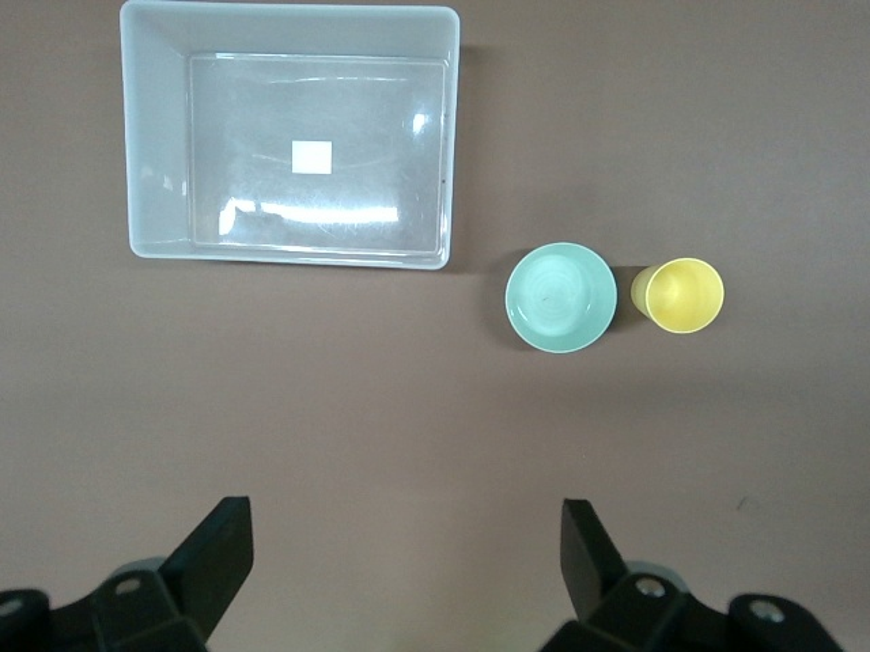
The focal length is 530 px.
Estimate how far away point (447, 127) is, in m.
0.54
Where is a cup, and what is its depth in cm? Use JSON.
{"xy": [677, 292], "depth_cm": 59.1}
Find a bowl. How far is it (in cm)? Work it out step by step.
Position in the image: (560, 295)
Edge pixels: (506, 297), (616, 297)
Size in the image = 616 - 506 = 110 px
True size: about 12.2 cm
Distance from the camera = focal length * true size / size in the image = 530 * 12.2 / 110 = 58.8 cm
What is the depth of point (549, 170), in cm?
59.4
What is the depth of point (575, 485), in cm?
64.7
